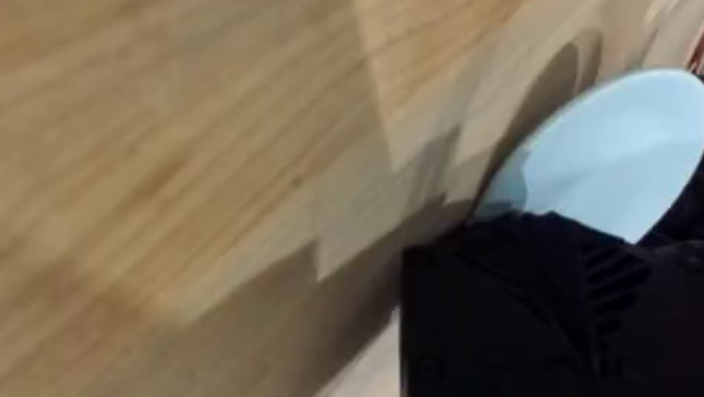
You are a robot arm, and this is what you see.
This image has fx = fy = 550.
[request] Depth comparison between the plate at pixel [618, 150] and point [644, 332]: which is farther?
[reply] plate at pixel [618, 150]
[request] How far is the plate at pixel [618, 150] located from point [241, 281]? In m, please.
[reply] 0.150
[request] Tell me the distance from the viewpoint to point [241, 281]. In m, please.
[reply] 0.101
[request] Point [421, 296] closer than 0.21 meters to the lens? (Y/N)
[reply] Y
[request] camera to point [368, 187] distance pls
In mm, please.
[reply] 121
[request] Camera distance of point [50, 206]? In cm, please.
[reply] 6.4
